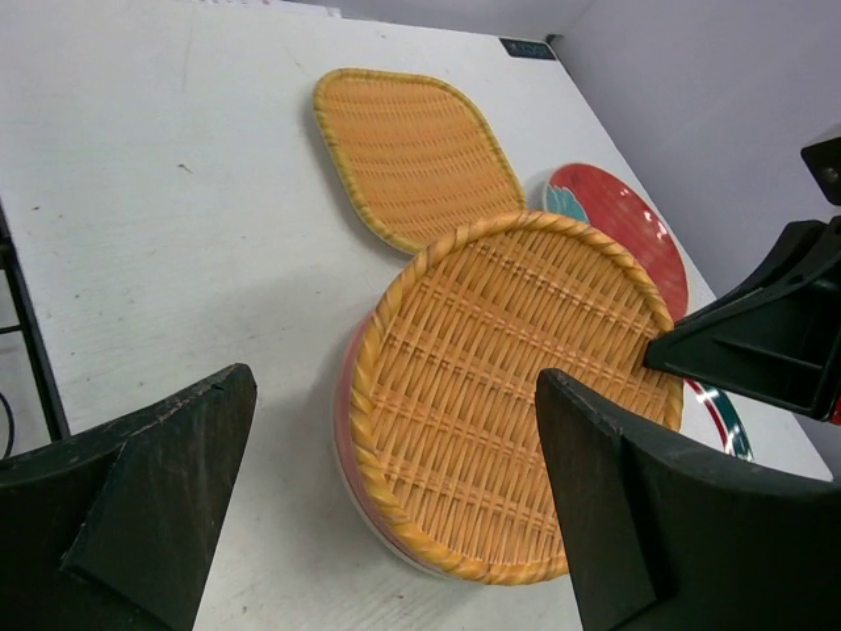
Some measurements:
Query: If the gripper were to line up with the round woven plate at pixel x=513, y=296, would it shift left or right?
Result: Right!
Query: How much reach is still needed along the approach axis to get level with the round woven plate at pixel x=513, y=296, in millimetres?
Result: 85 millimetres or so.
